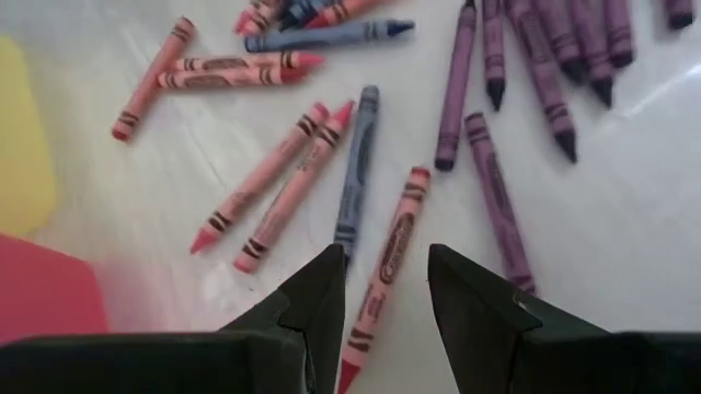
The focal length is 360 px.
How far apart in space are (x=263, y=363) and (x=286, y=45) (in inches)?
7.38

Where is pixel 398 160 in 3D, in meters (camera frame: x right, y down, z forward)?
(0.020, -0.018, 0.160)

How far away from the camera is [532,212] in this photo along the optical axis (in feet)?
0.448

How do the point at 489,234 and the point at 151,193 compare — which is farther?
the point at 151,193

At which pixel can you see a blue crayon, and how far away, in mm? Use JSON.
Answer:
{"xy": [355, 174], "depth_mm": 159}

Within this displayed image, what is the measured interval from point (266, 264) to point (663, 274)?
0.485ft

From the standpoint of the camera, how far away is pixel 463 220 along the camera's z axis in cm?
14.3

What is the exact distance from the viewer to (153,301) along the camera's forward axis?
164 millimetres

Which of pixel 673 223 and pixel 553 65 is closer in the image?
pixel 673 223

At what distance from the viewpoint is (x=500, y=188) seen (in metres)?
0.139

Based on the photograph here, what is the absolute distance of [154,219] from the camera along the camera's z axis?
7.13 inches

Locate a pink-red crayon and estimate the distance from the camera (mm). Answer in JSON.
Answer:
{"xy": [383, 273], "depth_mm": 141}

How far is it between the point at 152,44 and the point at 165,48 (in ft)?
0.075

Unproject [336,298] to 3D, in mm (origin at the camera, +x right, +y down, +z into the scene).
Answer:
(-4, 23, 85)

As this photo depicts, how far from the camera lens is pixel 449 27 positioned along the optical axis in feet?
0.585

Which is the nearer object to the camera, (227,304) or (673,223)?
(673,223)

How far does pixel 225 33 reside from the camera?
0.713 ft

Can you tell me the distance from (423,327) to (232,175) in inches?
4.55

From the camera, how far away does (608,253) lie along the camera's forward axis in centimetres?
12.5
